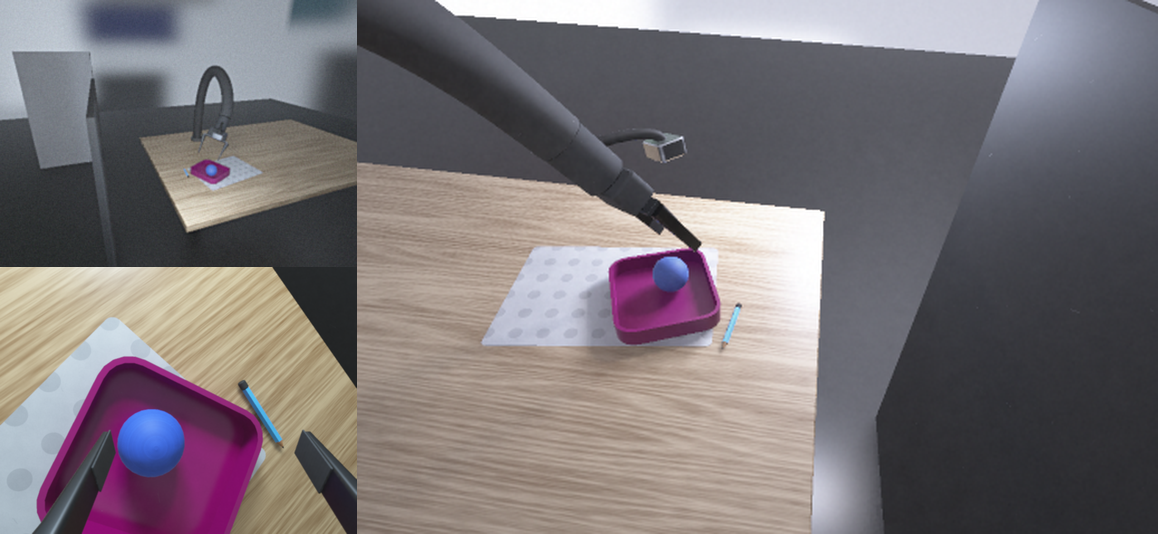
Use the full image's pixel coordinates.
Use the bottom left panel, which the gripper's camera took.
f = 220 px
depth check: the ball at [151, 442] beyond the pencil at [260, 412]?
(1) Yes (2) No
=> 2
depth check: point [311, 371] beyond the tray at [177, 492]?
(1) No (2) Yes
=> 2
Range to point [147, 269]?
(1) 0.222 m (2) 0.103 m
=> 1
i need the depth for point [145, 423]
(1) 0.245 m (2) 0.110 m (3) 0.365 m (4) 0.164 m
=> 4
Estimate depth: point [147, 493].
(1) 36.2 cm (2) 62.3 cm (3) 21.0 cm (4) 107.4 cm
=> 3
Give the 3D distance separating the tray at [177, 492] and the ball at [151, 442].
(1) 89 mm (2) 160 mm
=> 1
